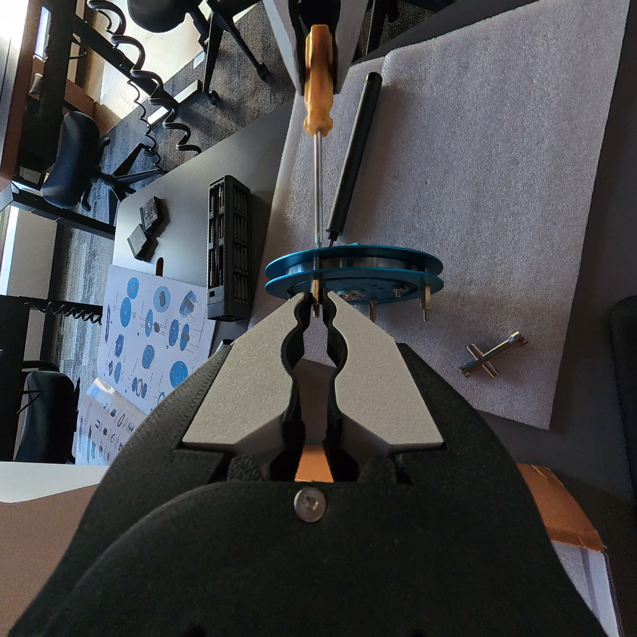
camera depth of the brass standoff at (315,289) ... 141mm
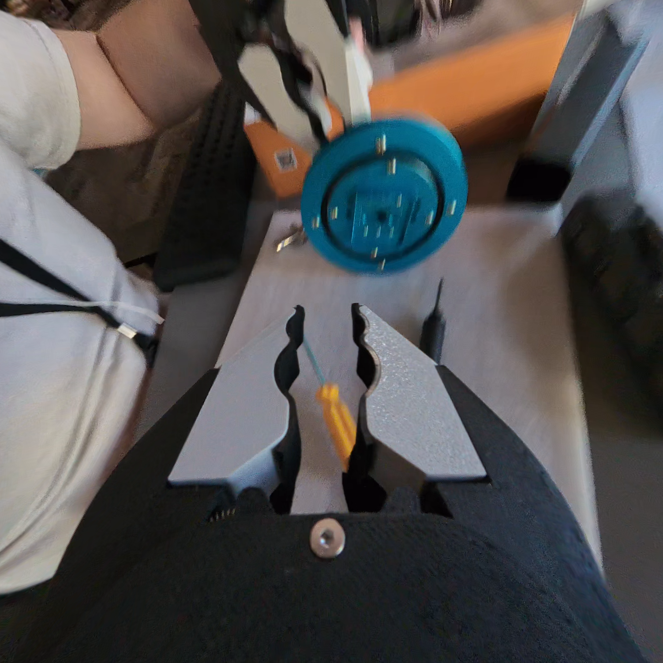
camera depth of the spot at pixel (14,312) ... 228mm
